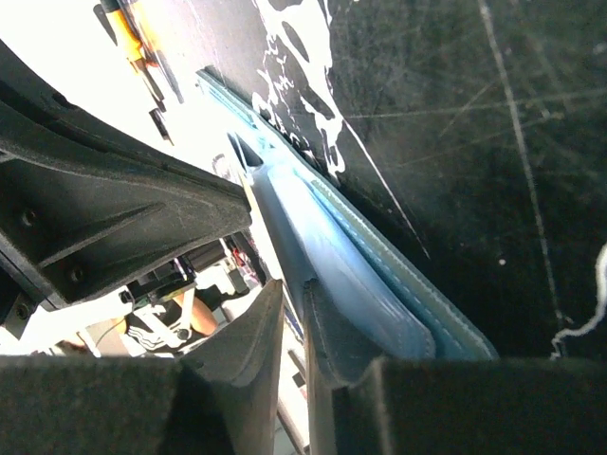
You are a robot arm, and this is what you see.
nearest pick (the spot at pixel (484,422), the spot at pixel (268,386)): the spot at pixel (484,422)
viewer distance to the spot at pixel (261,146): 13 cm
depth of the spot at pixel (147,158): 15 cm
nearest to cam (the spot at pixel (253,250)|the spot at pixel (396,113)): the spot at pixel (396,113)
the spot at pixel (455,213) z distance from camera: 6 cm
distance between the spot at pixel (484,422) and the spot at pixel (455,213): 4 cm
